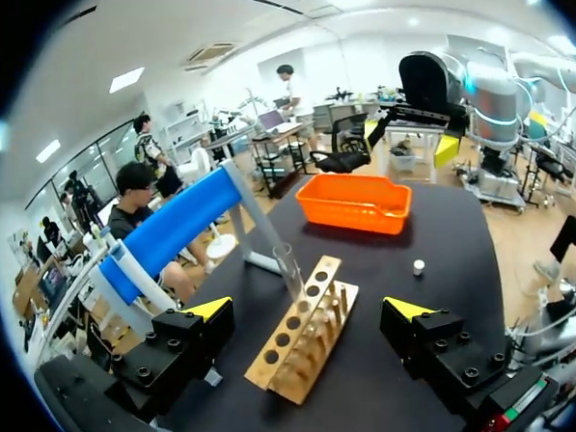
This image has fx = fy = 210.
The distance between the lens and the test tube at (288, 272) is 22.6 centimeters.
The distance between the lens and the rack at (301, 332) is 24.9 centimeters.
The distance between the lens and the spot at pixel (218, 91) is 449.4 centimeters.
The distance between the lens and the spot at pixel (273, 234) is 39.7 centimeters.
